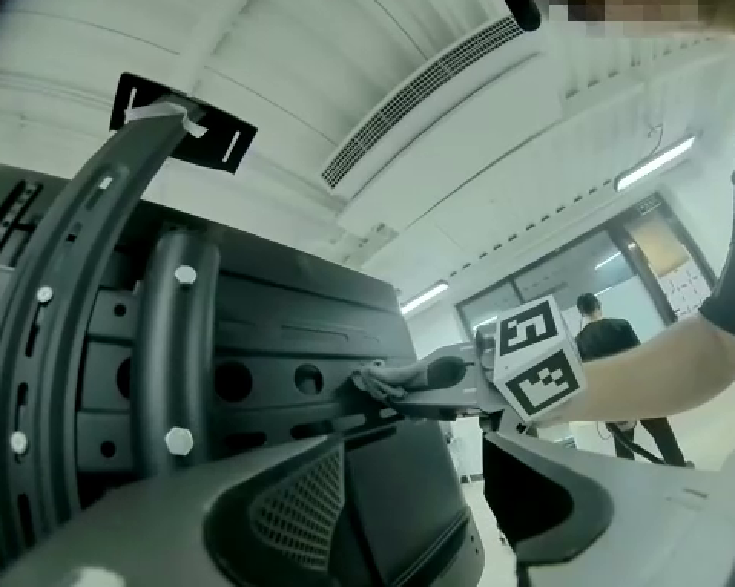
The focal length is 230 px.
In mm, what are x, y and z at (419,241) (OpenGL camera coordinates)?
(560, 585, -2510)

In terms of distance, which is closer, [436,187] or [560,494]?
[560,494]

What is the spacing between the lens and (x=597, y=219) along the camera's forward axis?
2.213 m

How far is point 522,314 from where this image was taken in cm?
18.3

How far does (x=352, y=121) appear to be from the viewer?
1.320 m

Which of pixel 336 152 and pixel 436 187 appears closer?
pixel 336 152

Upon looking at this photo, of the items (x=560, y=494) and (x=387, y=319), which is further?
(x=387, y=319)

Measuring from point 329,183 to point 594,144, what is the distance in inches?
100.05

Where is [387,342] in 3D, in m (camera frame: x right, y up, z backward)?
(0.039, -0.101, -0.468)

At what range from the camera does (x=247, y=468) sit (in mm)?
47

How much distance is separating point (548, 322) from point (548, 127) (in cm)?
184.0

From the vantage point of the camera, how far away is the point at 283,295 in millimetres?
356

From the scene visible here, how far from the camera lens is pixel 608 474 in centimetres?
2.6

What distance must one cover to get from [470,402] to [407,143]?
1418mm

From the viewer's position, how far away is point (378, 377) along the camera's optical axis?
8.95 inches

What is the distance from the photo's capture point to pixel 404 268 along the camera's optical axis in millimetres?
2940

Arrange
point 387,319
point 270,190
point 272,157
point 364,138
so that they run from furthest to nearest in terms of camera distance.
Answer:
point 270,190 → point 272,157 → point 364,138 → point 387,319

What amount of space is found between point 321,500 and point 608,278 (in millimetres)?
3887

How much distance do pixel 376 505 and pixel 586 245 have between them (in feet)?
12.981

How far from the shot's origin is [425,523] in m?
0.260

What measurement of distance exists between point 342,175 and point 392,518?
1.489 meters

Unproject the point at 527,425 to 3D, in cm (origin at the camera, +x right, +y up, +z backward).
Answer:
(14.2, -11.9, -15.8)

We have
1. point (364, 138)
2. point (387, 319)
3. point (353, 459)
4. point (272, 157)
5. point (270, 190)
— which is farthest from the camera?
point (270, 190)
